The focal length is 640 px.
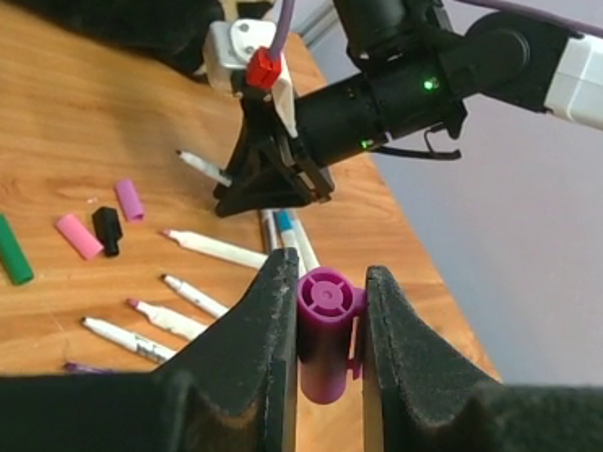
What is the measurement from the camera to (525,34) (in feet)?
1.304

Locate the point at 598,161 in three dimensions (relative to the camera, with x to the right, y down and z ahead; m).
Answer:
(0.385, -0.083, 0.797)

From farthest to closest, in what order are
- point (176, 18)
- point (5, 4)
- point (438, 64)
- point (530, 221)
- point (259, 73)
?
point (530, 221)
point (176, 18)
point (5, 4)
point (438, 64)
point (259, 73)

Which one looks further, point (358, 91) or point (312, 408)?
point (312, 408)

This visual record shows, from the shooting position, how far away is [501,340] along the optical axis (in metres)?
0.862

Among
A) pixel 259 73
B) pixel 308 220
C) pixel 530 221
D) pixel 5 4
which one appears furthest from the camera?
pixel 530 221

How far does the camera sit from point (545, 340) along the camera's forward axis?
0.831m

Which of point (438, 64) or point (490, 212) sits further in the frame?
point (490, 212)

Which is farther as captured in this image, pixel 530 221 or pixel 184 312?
pixel 530 221

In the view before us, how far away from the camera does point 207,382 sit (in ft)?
0.259

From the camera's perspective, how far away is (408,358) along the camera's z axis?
8.9cm

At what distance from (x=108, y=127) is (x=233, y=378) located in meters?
0.449

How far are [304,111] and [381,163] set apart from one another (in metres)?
0.525

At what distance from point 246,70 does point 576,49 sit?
21.1 cm

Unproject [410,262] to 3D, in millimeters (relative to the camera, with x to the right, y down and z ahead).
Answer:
(138, 45, 798)

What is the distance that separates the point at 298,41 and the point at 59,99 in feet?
1.817

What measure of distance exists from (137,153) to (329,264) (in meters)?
0.227

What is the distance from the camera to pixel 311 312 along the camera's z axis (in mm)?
121

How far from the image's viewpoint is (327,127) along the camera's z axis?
0.452 meters

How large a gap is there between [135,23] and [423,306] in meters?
0.445

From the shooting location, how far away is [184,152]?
0.554 metres

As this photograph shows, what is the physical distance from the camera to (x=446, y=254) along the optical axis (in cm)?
90.7

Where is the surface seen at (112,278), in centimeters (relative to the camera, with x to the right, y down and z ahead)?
(-11.9, 3.3, 41.2)
